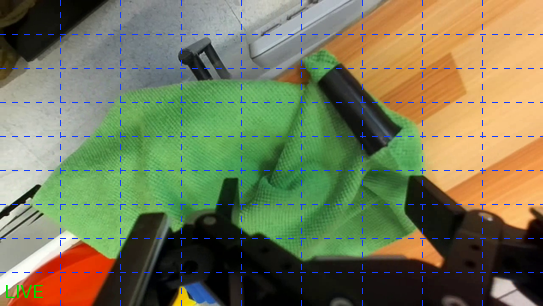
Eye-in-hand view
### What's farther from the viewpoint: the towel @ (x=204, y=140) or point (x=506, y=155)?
point (x=506, y=155)

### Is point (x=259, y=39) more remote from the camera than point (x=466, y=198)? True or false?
true

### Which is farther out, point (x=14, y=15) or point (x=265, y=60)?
point (x=14, y=15)

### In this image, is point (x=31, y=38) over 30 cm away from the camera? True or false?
true

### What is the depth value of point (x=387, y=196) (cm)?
roughly 19.4 cm

